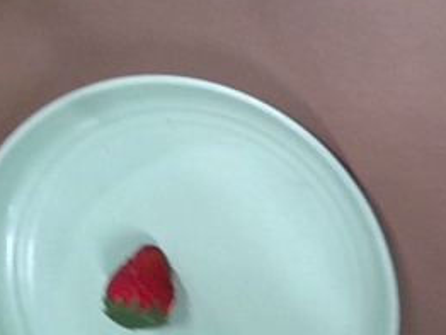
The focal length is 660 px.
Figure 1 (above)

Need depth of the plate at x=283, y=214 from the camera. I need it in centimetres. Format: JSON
{"answer_cm": 29.4}
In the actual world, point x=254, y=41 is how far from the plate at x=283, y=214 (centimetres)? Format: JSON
{"answer_cm": 7.7}
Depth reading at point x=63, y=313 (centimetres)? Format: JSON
{"answer_cm": 32.9}
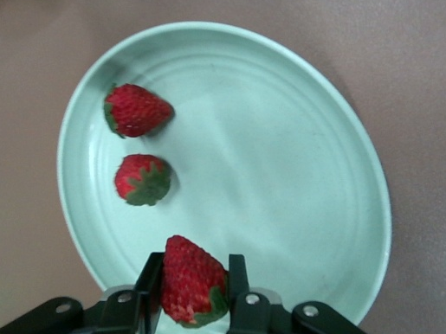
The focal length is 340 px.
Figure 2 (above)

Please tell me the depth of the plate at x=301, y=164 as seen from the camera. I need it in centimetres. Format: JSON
{"answer_cm": 17.7}
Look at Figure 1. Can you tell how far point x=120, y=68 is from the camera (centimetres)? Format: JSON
{"answer_cm": 31.2}
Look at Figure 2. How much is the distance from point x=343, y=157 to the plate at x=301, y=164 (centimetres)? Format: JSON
{"answer_cm": 2.3}
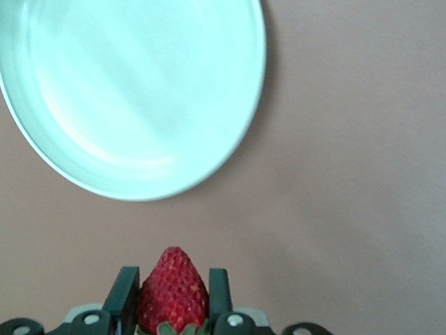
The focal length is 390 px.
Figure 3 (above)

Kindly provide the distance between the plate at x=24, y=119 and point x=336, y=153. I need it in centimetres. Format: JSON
{"answer_cm": 22.6}
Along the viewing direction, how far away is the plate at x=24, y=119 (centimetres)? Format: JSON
{"answer_cm": 28.3}
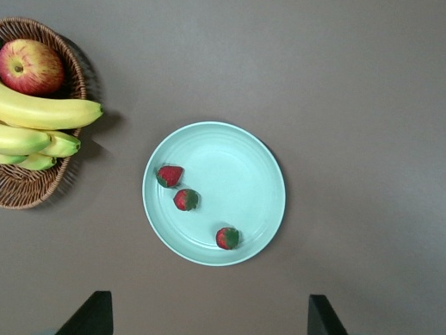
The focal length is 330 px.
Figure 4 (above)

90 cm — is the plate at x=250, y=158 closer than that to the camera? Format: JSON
{"answer": true}
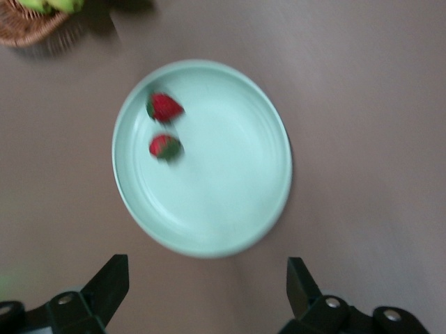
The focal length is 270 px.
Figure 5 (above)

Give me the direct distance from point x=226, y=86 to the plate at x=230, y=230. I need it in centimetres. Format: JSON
{"answer_cm": 15.1}
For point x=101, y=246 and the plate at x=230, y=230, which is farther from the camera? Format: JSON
{"answer": "point x=101, y=246"}
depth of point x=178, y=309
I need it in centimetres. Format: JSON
{"answer_cm": 34.2}
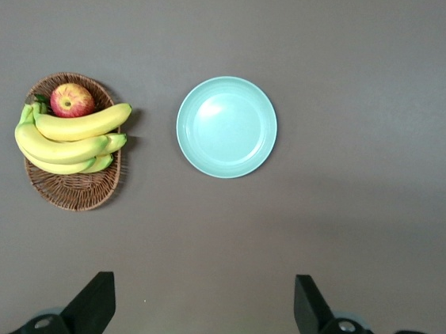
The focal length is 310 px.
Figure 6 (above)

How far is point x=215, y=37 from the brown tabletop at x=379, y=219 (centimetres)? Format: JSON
{"answer_cm": 50.8}
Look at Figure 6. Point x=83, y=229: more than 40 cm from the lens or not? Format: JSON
{"answer": true}
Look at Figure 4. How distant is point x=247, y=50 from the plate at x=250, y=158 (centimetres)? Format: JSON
{"answer_cm": 14.3}
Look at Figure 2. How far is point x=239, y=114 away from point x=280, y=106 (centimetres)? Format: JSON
{"answer_cm": 2.4}
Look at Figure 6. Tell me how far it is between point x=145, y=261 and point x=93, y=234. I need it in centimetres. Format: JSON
{"answer_cm": 13.1}
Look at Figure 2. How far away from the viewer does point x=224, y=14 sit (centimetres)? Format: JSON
{"answer_cm": 17.8}
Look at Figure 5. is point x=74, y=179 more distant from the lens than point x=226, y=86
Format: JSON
{"answer": true}
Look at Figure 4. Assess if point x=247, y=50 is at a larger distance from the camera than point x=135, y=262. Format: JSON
{"answer": false}
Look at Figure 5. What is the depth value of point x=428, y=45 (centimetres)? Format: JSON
{"answer_cm": 22.5}
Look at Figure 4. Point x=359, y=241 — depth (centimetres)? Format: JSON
{"answer_cm": 44.1}
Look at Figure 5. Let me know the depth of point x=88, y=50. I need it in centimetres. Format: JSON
{"answer_cm": 32.9}
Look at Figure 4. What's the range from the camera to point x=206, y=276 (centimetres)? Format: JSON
{"answer_cm": 49.6}
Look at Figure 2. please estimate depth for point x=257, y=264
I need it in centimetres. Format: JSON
{"answer_cm": 20.4}
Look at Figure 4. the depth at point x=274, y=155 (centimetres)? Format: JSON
{"answer_cm": 45.5}
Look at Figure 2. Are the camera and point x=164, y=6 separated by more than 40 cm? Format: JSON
{"answer": false}
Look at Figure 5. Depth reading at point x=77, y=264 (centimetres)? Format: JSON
{"answer_cm": 38.7}
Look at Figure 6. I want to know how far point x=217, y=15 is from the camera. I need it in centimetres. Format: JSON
{"answer_cm": 60.8}
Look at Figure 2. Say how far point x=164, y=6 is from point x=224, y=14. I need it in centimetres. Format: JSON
{"answer_cm": 3.8}
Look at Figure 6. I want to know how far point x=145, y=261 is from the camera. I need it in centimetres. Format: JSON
{"answer_cm": 69.0}
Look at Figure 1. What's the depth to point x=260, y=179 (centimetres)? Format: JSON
{"answer_cm": 29.4}
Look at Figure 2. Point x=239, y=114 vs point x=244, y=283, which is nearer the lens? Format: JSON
{"answer": "point x=244, y=283"}
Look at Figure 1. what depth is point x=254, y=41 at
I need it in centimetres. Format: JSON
{"answer_cm": 29.2}
